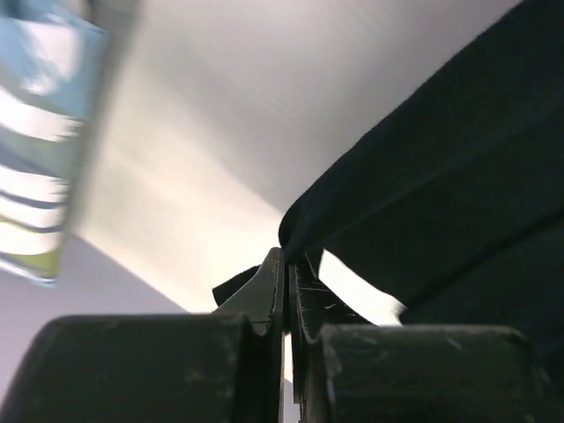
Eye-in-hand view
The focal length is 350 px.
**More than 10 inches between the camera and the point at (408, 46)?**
No.

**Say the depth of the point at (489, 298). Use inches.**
8.9 inches from the camera.

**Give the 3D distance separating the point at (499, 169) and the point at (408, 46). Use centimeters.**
8.0 centimeters or so.

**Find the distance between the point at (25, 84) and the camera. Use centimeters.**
About 15.1 centimeters from the camera.

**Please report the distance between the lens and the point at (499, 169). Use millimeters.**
179 millimeters or so.

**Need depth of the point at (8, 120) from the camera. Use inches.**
Close to 6.4 inches.

